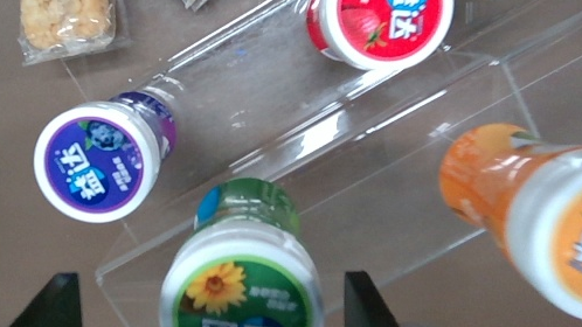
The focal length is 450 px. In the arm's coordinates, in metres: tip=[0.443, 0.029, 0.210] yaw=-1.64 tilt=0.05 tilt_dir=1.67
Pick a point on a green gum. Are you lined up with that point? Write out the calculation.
Green gum: pixel (242, 303)
Going straight down, the gripper lands at: (216, 276)
Gap right in the picture ≈ 0.009 m
Gap up in the picture ≈ -0.004 m
Picture right, in the arm's axes = (cos(yaw), sin(yaw)) = (cos(-1.64), sin(-1.64)) = (-0.069, -0.998)
Picture up, in the arm's axes = (-sin(yaw), cos(yaw)) = (0.998, -0.069)
Move = gap right × picture right + gap up × picture up = 0.009 × (-0.069, -0.998) + (-0.004) × (0.998, -0.069) = (-0.005, -0.009) m
Goal = tip + move = (0.443, 0.029) + (-0.005, -0.009) = (0.438, 0.020) m
Length of the move = √((-0.005)² + (-0.009)²) = 0.010 m
Lined up (within 0.02 m)? 0.010 < 0.02, so yes
